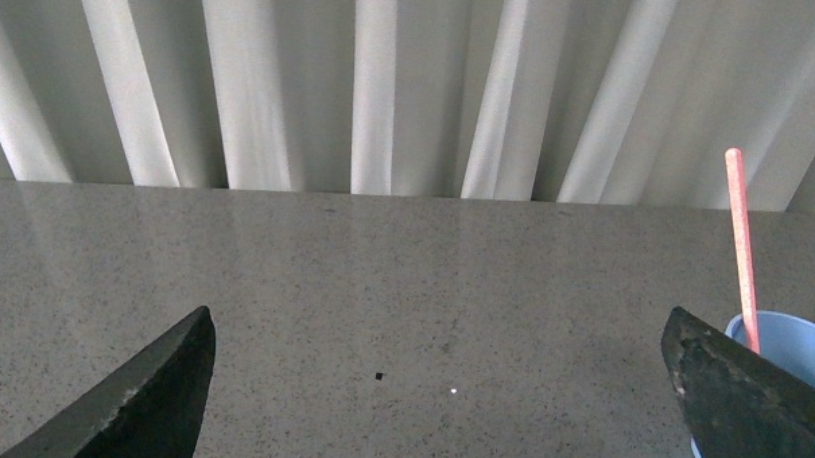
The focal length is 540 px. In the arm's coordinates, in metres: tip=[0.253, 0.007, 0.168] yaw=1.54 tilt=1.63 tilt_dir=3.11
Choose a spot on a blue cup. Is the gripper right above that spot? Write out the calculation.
Blue cup: at (787, 334)
Spot straight below the gripper: below the picture
Offset right in the picture ≈ 0.259 m
Offset up in the picture ≈ 0.192 m
Picture right, in the arm's axes = (cos(yaw), sin(yaw)) = (cos(1.54), sin(1.54)) = (0.031, 1.000)
Picture up, in the arm's axes = (-sin(yaw), cos(yaw)) = (-1.000, 0.031)
Move = offset right × picture right + offset up × picture up = 0.259 × (0.031, 1.000) + 0.192 × (-1.000, 0.031) = (-0.184, 0.265) m
Goal = tip + move = (0.253, 0.007) + (-0.184, 0.265) = (0.069, 0.272) m
Length of the move = √((-0.184)² + 0.265²) = 0.323 m
Lined up (within 0.02 m)? 0.323 ≥ 0.02, so no
